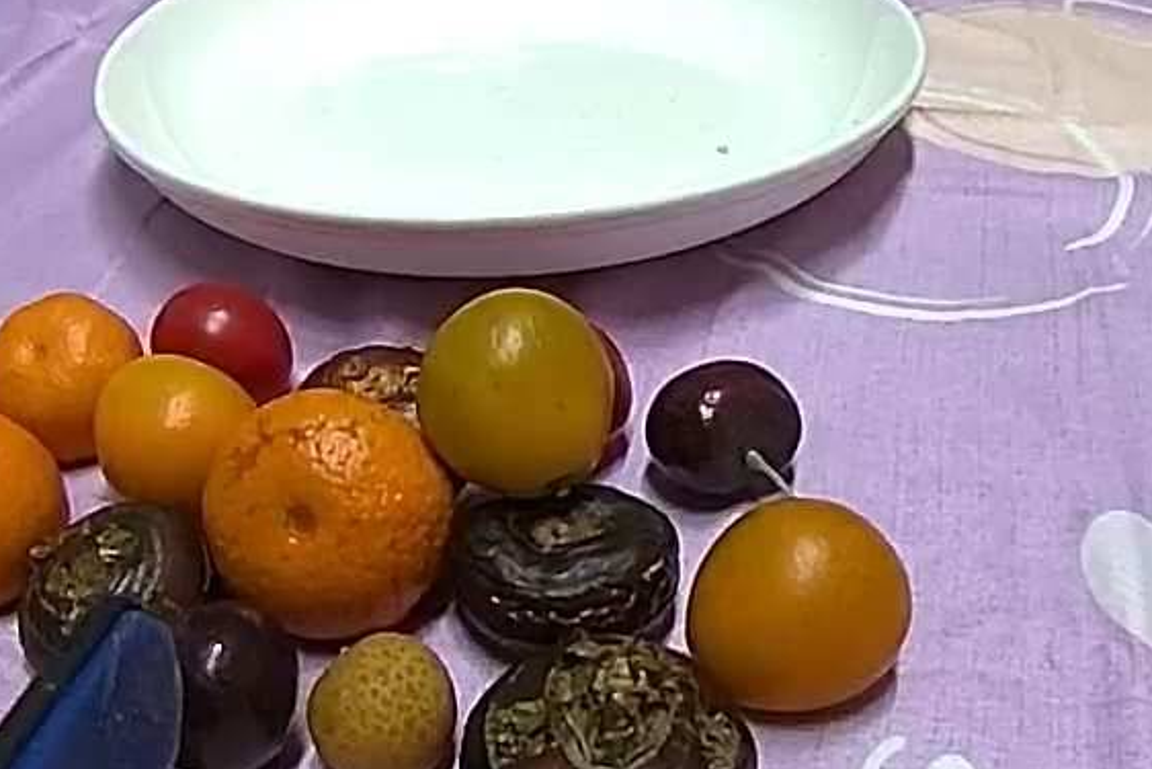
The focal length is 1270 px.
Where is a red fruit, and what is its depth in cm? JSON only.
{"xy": [224, 325], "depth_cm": 26.1}
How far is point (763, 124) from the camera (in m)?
0.390
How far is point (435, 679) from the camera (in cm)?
19.0
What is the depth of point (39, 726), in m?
0.083
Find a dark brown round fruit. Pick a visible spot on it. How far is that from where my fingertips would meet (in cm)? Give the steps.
Where the fingertips would meet: at (726, 591), depth ≈ 12.9 cm
Dark brown round fruit: at (554, 567), depth ≈ 20.9 cm
Forward = object depth - fingertip depth = 20.9 - 12.9 = 8.0 cm
Right of the fingertips ≈ -2.9 cm
Down from the fingertips ≈ 1.9 cm
Total distance = √(forward² + right² + down²) = √(8.0² + (-2.9)² + 1.9²) = 8.7 cm
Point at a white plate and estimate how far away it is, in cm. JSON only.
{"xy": [521, 85], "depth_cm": 41.2}
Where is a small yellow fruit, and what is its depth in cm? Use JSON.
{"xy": [384, 704], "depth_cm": 18.3}
